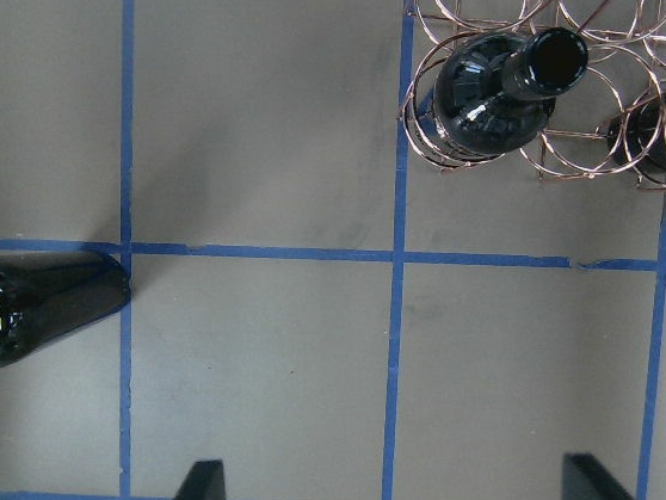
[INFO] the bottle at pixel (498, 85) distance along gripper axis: 14 centimetres
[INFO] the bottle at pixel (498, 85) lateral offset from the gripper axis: 7 centimetres right
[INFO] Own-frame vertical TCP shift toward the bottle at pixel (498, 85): up
